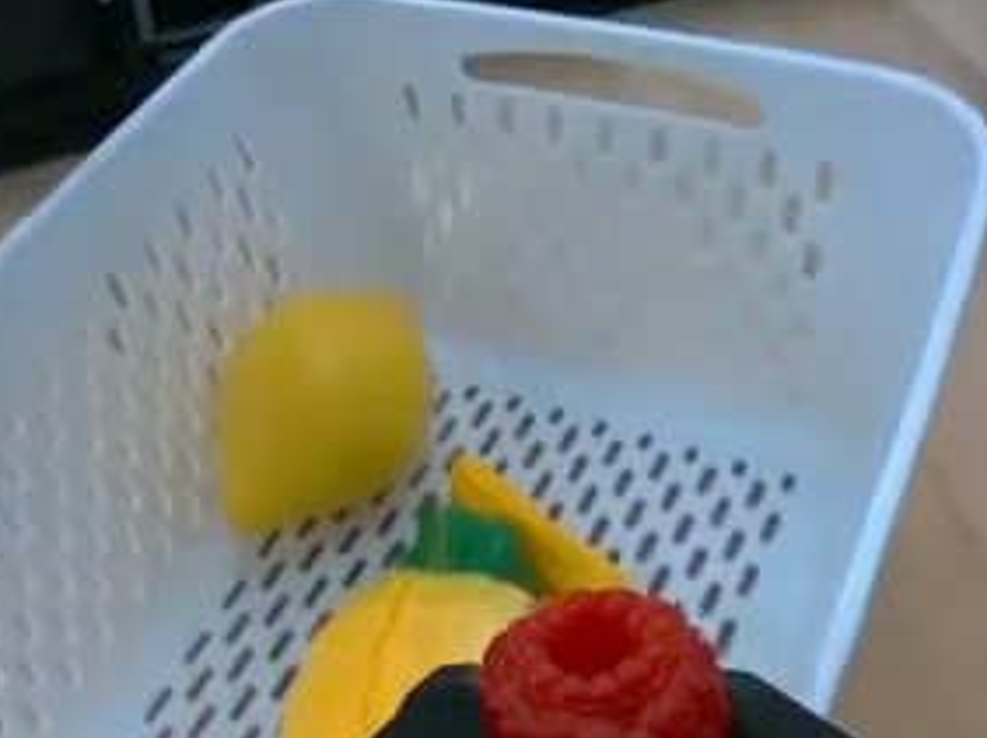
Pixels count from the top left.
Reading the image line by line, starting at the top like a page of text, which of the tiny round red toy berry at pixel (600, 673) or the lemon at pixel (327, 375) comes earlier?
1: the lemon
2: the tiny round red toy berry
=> 1
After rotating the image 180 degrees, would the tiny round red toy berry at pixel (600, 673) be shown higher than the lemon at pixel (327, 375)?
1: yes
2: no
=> 1
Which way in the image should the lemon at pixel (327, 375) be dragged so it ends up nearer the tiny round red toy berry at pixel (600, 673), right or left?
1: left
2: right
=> 2
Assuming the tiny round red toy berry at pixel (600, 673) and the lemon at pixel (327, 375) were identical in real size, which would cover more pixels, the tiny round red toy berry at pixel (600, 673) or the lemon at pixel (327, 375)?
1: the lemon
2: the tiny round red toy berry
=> 2
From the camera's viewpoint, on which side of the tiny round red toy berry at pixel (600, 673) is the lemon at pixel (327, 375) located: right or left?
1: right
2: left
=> 2
